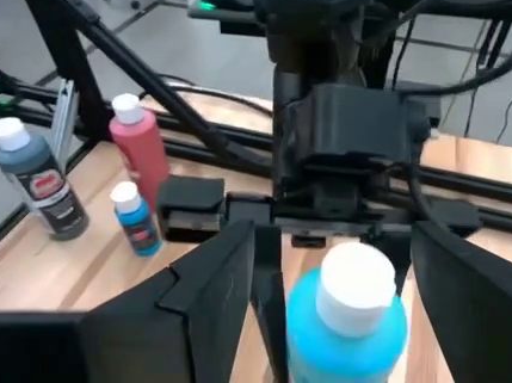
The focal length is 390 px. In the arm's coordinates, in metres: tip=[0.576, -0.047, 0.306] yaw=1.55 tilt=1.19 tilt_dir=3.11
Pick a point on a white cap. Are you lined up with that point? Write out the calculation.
White cap: at (357, 285)
Going straight down, the gripper lands at: (324, 305)
Error right in the picture ~ 0.011 m
Error up in the picture ~ 0.005 m
Picture right, in the arm's axes = (cos(yaw), sin(yaw)) = (cos(1.55), sin(1.55)) = (0.021, 1.000)
Picture up, in the arm's axes = (-sin(yaw), cos(yaw)) = (-1.000, 0.021)
Move = error right * picture right + error up * picture up = 0.011 * (0.021, 1.000) + 0.005 * (-1.000, 0.021) = (-0.005, 0.011) m
Goal = tip + move = (0.576, -0.047) + (-0.005, 0.011) = (0.571, -0.036) m
Distance to move = sqrt((-0.005)**2 + 0.011**2) = 0.012 m
Lined up (within 0.02 m)? 0.012 < 0.02, so yes
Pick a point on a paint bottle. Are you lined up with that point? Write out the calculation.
Paint bottle: at (25, 160)
Going straight down, the gripper lands at: (324, 305)
Error right in the picture ~ -0.283 m
Error up in the picture ~ 0.225 m
Picture right, in the arm's axes = (cos(yaw), sin(yaw)) = (cos(1.55), sin(1.55)) = (0.021, 1.000)
Picture up, in the arm's axes = (-sin(yaw), cos(yaw)) = (-1.000, 0.021)
Move = error right * picture right + error up * picture up = -0.283 * (0.021, 1.000) + 0.225 * (-1.000, 0.021) = (-0.231, -0.278) m
Goal = tip + move = (0.576, -0.047) + (-0.231, -0.278) = (0.345, -0.325) m
Distance to move = sqrt((-0.231)**2 + (-0.278)**2) = 0.361 m
Lined up (within 0.02 m)? 0.361 >= 0.02, so no
